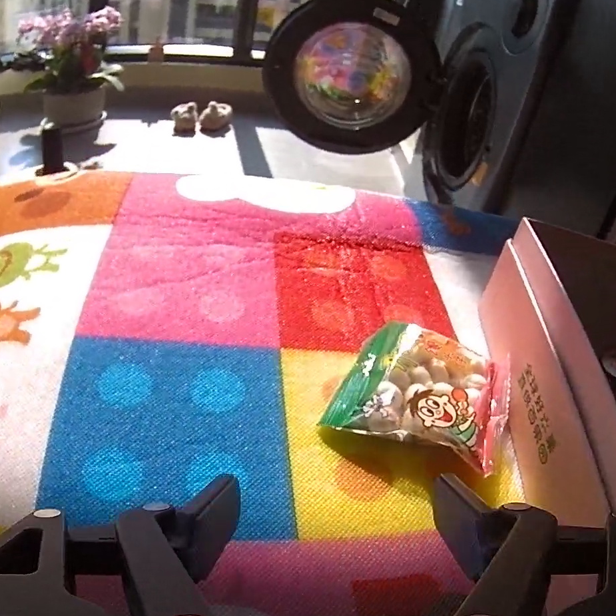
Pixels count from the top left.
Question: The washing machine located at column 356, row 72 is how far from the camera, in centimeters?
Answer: I'd estimate 128.8 cm.

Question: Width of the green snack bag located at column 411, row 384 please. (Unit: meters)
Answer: Probably around 0.074 m.

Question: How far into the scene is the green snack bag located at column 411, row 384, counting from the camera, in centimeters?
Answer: Depth: 21.9 cm.

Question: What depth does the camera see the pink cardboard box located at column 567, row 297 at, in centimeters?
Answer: Around 19.8 cm.

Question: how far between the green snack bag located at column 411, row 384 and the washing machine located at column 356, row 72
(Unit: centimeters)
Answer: Somewhere around 137.1 cm.

